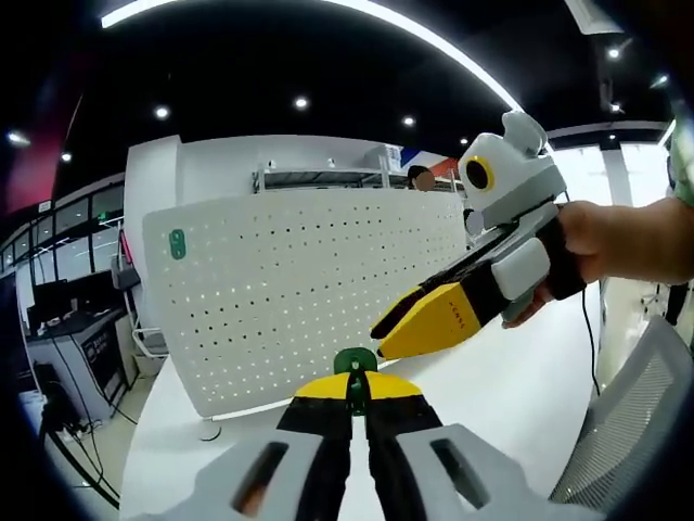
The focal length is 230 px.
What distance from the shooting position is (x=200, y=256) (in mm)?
288

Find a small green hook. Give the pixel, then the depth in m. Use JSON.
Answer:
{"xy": [354, 364], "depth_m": 0.118}

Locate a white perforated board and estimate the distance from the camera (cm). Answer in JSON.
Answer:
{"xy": [315, 292], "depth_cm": 38.2}

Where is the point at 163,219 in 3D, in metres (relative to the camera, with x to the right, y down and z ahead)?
(-0.286, -0.069, 0.253)

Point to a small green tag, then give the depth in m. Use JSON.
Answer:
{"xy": [177, 243], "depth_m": 0.268}

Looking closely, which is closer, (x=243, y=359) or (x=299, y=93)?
(x=243, y=359)

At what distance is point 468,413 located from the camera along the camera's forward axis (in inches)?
10.61

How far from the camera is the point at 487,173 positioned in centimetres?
12.9

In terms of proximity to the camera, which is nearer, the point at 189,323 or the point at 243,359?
the point at 189,323

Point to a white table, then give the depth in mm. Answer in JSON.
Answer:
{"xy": [509, 402], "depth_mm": 258}

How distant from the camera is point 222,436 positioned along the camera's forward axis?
0.832 feet

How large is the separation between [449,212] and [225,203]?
50.8cm

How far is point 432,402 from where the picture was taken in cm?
32.0

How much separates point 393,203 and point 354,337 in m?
0.276

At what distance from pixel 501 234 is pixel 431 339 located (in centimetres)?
9.8

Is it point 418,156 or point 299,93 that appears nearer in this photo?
point 299,93

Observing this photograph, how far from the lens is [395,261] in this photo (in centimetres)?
46.1

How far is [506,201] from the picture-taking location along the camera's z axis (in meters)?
0.128

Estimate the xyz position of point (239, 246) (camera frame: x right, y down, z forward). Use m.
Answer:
(-0.173, -0.028, 0.318)

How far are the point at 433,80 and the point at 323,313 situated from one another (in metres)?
3.223

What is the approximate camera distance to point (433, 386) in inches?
14.26
